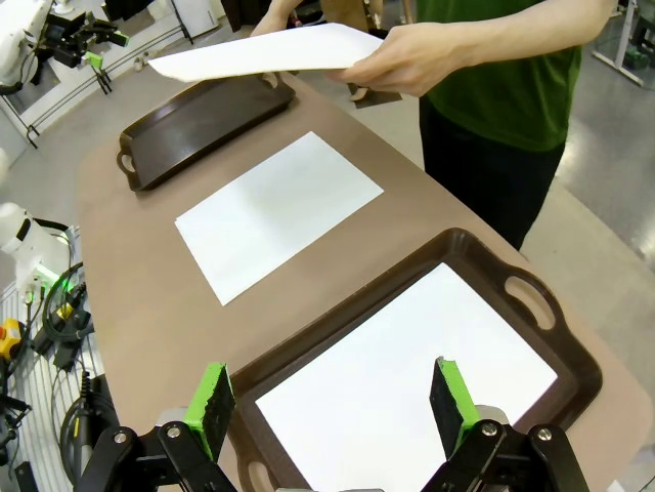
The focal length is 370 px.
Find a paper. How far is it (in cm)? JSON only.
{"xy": [278, 207], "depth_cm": 58.3}
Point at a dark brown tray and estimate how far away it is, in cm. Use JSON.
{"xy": [576, 386], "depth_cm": 34.7}
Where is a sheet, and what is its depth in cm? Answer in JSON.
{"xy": [351, 417], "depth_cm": 38.8}
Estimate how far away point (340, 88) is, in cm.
222.9
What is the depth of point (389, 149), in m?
0.608
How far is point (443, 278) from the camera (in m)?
0.458
